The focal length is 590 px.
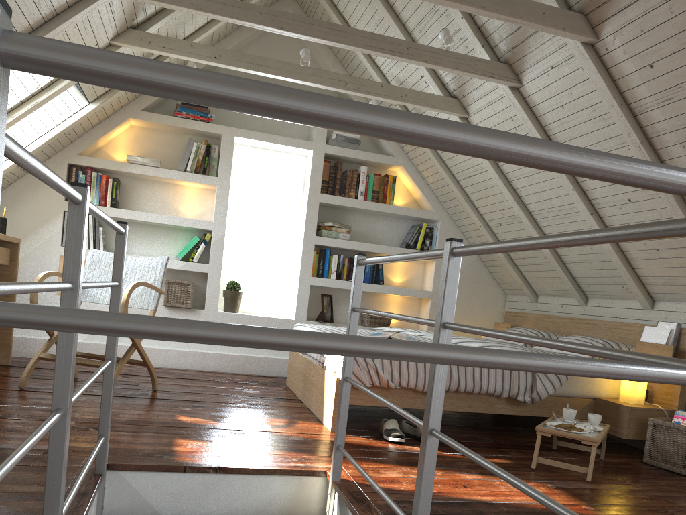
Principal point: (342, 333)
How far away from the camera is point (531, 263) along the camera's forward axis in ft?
14.3

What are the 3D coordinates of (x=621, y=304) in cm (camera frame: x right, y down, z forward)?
(177, -19, 374)

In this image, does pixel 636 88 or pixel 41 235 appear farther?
pixel 41 235

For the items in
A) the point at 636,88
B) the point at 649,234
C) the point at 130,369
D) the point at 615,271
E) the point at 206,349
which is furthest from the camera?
the point at 206,349

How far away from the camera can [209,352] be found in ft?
14.6

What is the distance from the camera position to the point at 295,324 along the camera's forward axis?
13.8 ft

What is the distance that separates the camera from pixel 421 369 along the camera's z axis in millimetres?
2944

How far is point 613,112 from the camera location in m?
2.68

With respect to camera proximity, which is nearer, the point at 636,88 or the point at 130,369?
the point at 636,88

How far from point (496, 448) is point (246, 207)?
2.93 metres

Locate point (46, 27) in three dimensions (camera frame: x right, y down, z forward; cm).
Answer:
(-129, -133, 256)

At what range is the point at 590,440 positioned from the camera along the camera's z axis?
2.54m

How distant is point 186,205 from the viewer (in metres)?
4.57

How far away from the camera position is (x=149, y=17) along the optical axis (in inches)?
126

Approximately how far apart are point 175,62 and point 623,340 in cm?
349

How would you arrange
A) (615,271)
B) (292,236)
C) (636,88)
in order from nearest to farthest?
(636,88) < (615,271) < (292,236)

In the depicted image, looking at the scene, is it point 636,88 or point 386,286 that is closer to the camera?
point 636,88

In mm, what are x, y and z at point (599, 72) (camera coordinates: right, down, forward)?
(1126, -1147, 2588)

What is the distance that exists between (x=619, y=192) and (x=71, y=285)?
2841 millimetres

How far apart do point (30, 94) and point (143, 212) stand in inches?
51.2

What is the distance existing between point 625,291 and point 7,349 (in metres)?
3.88

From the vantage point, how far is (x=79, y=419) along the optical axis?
8.52 ft

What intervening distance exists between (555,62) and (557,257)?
1.48 metres
